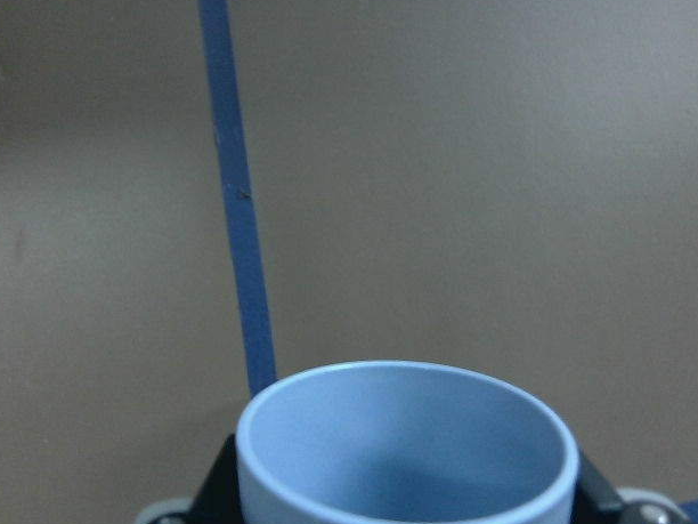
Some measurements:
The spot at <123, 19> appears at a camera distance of 7.2 inches.
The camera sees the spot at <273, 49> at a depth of 7.5 inches.
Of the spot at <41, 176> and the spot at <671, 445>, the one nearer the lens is the spot at <41, 176>.
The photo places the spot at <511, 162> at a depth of 8.0 inches.
